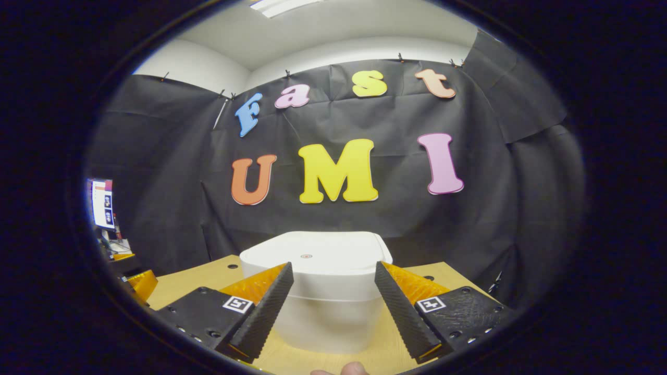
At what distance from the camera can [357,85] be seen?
2.368 ft

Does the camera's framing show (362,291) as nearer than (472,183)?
Yes

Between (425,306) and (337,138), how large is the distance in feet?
2.466

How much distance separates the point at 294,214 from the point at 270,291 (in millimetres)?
664

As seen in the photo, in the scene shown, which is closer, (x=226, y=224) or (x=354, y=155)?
(x=354, y=155)

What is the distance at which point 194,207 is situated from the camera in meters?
0.779

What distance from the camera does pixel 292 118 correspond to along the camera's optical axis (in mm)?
797

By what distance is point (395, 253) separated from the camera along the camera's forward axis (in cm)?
62.6

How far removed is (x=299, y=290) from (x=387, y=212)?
549 millimetres

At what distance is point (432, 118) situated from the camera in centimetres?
59.8

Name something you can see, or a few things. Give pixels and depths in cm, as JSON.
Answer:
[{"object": "bin", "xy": [318, 291], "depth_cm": 14.6}]

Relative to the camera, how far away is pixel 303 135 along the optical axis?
30.21 inches

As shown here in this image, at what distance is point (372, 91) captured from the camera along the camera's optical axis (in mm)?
698

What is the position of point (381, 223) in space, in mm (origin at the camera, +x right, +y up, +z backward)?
(184, -133, -640)

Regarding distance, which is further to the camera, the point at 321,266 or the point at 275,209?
the point at 275,209

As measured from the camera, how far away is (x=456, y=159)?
0.549m

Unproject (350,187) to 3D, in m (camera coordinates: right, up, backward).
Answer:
(0.063, 0.032, -0.688)

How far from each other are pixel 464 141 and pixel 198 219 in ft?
5.107
